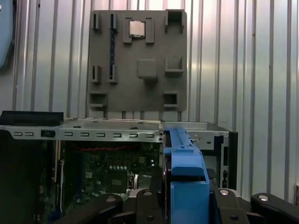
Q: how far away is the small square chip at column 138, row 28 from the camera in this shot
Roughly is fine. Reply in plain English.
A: Roughly 0.46 meters from the viewpoint.
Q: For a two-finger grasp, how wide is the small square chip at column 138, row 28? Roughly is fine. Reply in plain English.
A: About 0.03 meters.
